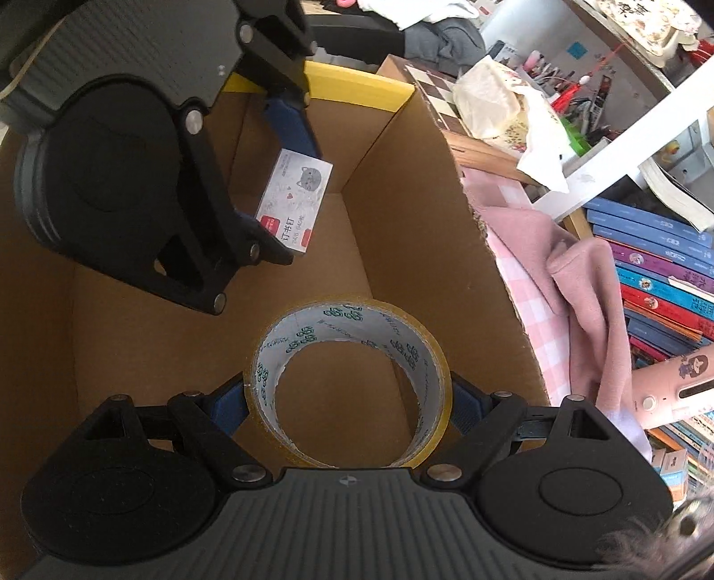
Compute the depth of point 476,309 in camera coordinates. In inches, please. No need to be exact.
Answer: It's roughly 6 in from the lens.
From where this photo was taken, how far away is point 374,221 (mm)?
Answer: I'd say 224 mm.
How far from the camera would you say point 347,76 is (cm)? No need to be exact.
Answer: Approximately 15 cm.
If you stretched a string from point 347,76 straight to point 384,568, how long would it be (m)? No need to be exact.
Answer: Just about 0.20 m.
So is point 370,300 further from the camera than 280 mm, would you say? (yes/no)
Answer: No
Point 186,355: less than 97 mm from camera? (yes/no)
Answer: No
